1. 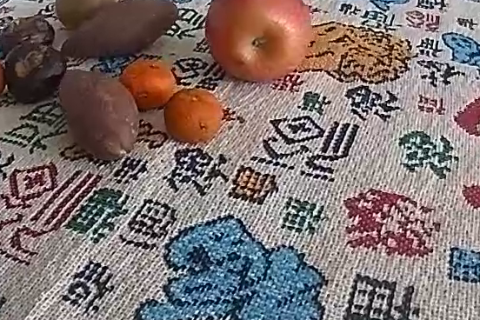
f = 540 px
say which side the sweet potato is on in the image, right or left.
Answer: left
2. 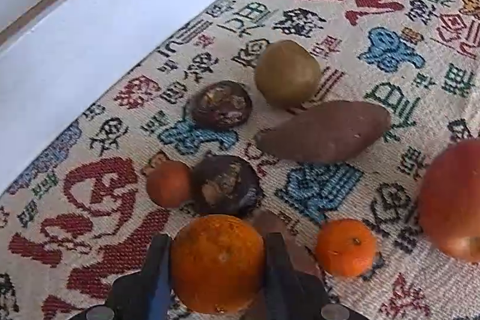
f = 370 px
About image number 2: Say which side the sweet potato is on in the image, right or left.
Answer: right
